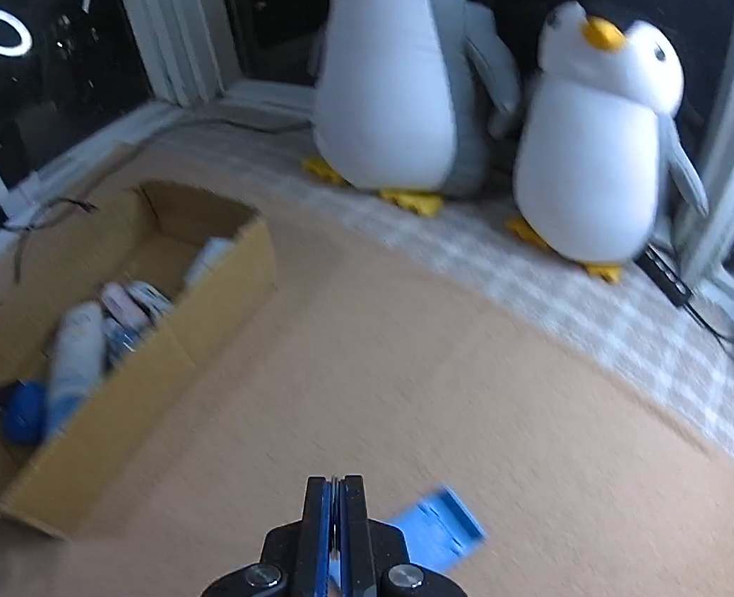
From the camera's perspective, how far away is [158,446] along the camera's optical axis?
243mm

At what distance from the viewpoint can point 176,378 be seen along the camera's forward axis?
10.32 inches

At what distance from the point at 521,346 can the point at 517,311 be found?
0.105 ft

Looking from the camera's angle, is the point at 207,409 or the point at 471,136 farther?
the point at 471,136

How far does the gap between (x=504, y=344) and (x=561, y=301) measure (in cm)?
6.9

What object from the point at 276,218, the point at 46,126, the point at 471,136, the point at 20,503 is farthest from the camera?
the point at 46,126

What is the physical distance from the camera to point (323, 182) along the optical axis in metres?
0.43

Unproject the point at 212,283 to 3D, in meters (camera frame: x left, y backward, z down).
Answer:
(0.096, -0.261, -0.011)

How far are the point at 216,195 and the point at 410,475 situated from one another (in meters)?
0.24

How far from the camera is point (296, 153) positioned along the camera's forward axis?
0.48 m

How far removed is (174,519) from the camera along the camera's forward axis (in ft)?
0.69

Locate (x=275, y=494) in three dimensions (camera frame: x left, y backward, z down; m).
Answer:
(0.051, -0.221, 0.109)

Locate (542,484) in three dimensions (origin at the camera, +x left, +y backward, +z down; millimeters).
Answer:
(-102, -216, 101)

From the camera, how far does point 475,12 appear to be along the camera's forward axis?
0.29 meters

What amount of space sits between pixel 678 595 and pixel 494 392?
0.585 feet

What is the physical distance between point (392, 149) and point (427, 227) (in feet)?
0.24

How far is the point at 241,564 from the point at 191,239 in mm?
280

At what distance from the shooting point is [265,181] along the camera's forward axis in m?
0.44

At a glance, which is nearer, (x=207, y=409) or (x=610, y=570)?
(x=610, y=570)

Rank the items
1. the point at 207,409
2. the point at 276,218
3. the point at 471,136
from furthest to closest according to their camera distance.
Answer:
the point at 276,218
the point at 471,136
the point at 207,409

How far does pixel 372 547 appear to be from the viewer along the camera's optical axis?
8.1 centimetres

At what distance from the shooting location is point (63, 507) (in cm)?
19.4
